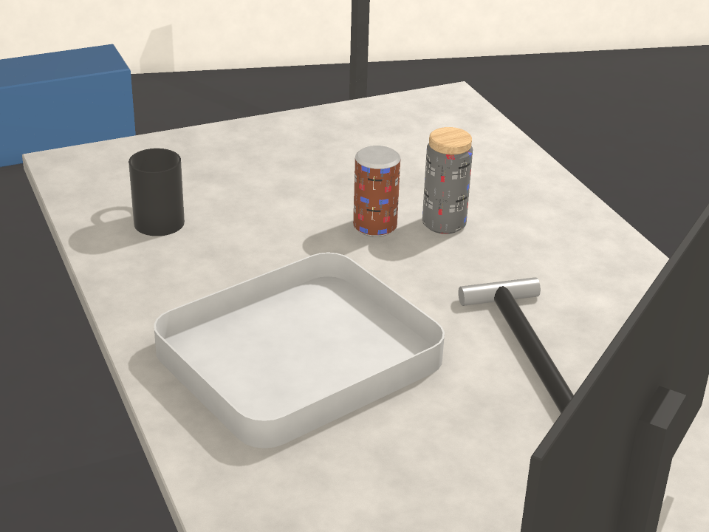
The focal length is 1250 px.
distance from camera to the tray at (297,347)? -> Along the camera's viewing axis, the tray at (297,347) is 1.62m out.
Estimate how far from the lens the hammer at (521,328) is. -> The hammer at (521,328) lies at roughly 1.63m from the camera.
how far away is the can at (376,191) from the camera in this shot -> Relative to the camera, the can at (376,191) sits at a depth of 1.81m.
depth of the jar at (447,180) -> The jar at (447,180) appears at a camera distance of 1.81m.
